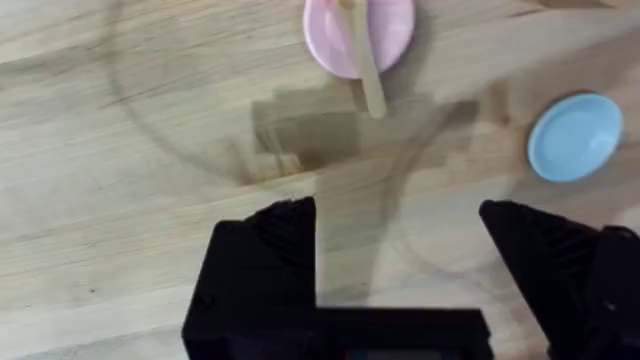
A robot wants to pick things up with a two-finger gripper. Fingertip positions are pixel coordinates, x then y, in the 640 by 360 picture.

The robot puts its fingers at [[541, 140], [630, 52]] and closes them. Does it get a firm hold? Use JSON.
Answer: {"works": false, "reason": "slips"}

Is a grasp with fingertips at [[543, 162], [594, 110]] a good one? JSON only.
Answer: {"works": false, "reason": "too_narrow"}

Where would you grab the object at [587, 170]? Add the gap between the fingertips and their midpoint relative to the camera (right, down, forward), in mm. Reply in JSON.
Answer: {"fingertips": [[536, 179], [603, 88]], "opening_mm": 90, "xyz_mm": [220, -41, 319]}

